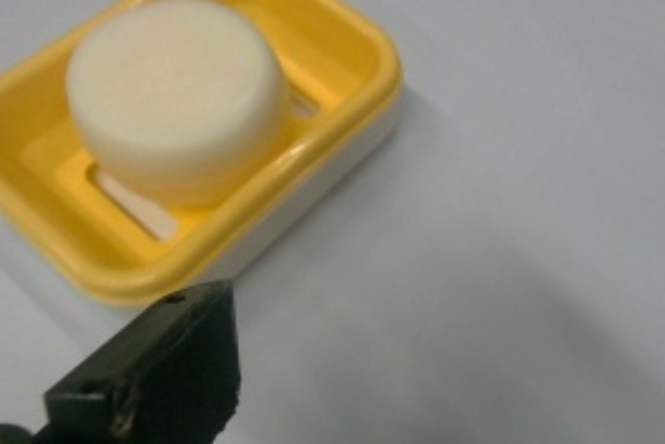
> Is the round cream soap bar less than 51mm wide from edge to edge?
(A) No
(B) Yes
A
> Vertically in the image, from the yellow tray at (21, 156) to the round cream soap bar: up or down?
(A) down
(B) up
B
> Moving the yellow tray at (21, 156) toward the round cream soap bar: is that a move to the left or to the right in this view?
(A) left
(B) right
B
